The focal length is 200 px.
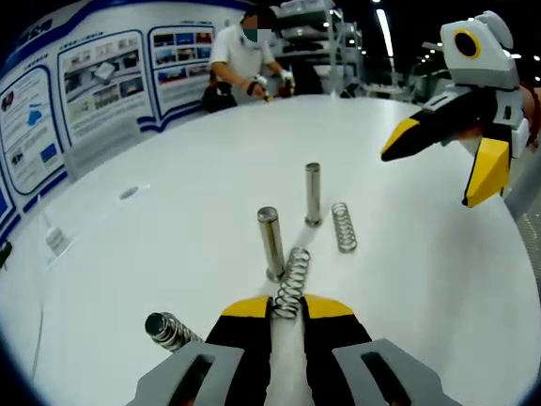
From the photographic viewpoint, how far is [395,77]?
11.334 feet

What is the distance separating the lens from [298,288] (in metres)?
0.125

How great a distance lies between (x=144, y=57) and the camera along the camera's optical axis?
1.325 metres

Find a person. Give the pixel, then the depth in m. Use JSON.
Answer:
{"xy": [245, 52], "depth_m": 1.070}

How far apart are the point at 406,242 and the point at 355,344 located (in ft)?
0.409

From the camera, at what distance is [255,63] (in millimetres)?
1164

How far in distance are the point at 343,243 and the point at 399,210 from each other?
0.086 meters

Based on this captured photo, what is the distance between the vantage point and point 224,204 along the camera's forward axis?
0.755 feet

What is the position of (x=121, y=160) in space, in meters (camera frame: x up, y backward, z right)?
(0.152, -0.563, -0.543)

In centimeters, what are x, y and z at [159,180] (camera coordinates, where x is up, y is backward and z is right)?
(4.0, -32.3, -20.5)

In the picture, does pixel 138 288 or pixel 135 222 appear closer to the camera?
pixel 138 288

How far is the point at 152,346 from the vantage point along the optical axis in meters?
0.094

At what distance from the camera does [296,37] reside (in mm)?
2734

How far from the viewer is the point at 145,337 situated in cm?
9.9

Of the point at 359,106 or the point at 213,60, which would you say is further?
the point at 213,60

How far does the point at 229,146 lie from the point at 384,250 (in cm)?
37.4

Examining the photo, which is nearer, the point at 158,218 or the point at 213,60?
the point at 158,218

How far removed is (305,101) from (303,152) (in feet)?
2.977
